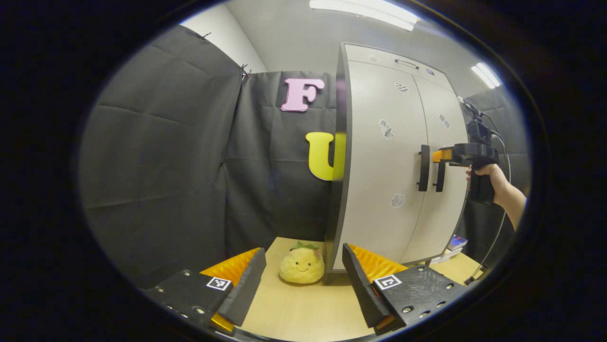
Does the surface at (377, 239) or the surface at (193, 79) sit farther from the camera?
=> The surface at (193, 79)
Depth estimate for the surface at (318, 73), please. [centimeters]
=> 95.1 cm
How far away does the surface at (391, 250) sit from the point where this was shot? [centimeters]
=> 39.9 cm
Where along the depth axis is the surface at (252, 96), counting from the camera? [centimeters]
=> 94.5 cm
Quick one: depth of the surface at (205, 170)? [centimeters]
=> 70.8 cm
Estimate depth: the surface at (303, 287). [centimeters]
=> 45.0 cm
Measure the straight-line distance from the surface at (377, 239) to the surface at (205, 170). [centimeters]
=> 87.3 cm
